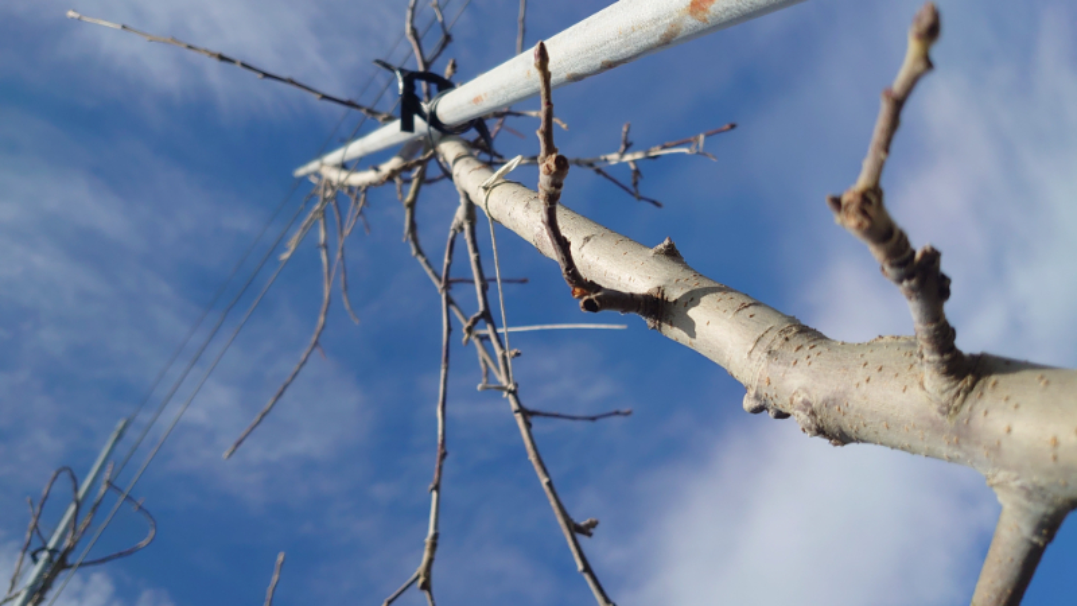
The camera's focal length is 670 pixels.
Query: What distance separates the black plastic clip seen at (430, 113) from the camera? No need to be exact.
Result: Roughly 55 centimetres.
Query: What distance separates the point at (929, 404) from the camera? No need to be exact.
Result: Roughly 23 centimetres.
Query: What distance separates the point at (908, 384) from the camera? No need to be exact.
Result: Roughly 23 centimetres.
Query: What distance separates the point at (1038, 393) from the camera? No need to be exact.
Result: Roughly 21 centimetres.
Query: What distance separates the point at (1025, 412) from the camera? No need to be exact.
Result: Roughly 21 centimetres.
